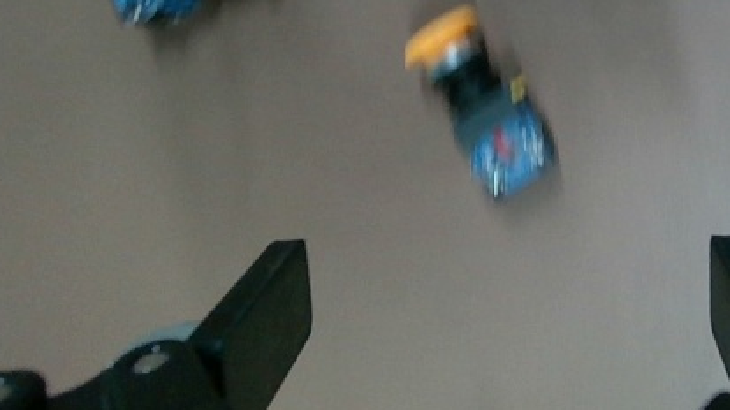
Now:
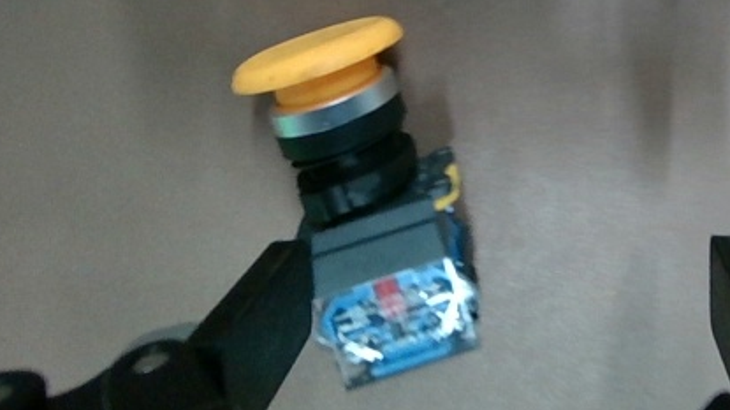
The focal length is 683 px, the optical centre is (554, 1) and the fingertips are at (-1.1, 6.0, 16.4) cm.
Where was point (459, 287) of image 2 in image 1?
[535, 137]
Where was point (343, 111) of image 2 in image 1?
[455, 53]
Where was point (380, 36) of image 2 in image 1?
[464, 15]
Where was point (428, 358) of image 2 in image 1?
[529, 182]
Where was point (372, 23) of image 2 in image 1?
[458, 8]
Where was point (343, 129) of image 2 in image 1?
[460, 67]
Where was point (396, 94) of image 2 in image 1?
[480, 42]
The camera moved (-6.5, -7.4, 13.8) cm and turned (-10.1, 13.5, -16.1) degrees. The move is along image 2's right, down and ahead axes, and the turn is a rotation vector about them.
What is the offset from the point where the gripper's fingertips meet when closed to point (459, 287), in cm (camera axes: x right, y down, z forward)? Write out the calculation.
In image 1: (535, 137)
Lens distortion: small
Corrected for the turn = (535, 137) rotated by (10.1, -13.5, 16.1) degrees = (352, -15)
Shift in y = -15 - 287 = -302 px
Pixels from centre = -15 - 1 = -16 px
Depth = (focal length · move down - pixels from centre · move ahead) / shift = (683 · (-7.4) - (-16) · 13.8) / (-302) = (-5054.2 - (-220.8)) / (-302) = -4833.4 / (-302) = 16.0 cm
Right of the camera = (x - centre x) · depth / focal length = (459 - 554) · 16.0 / 683 = -2.2 cm
Down from the camera = (y - centre y) · depth / focal length = (287 - 1) · 16.0 / 683 = 6.7 cm
From the fingertips = (right, down, depth) - fingertips = (-2.2, 6.7, 16.0) - (-1.1, 6.0, 16.4) = (-1.1, 0.7, -0.4) cm
Would closing now pinch that exact spot? yes
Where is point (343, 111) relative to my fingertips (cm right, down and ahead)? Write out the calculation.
In image 1: (455, 53)
Lens distortion: small
Corrected for the turn = (455, 53) rotated by (10.1, -13.5, 16.1) degrees = (288, -123)
Shift in y = -123 - 111 = -234 px
Pixels from centre = -123 - 1 = -124 px
Depth = (focal length · move down - pixels from centre · move ahead) / shift = (683 · (-7.4) - (-124) · 13.8) / (-234) = (-5054.2 - (-1711.2)) / (-234) = -3343 / (-234) = 14.3 cm
Right of the camera = (x - centre x) · depth / focal length = (343 - 554) · 14.3 / 683 = -4.4 cm
Down from the camera = (y - centre y) · depth / focal length = (111 - 1) · 14.3 / 683 = 2.3 cm
From the fingertips = (right, down, depth) - fingertips = (-4.4, 2.3, 14.3) - (-1.1, 6.0, 16.4) = (-3.3, -3.7, -2.1) cm
Would closing now pinch that exact spot? no
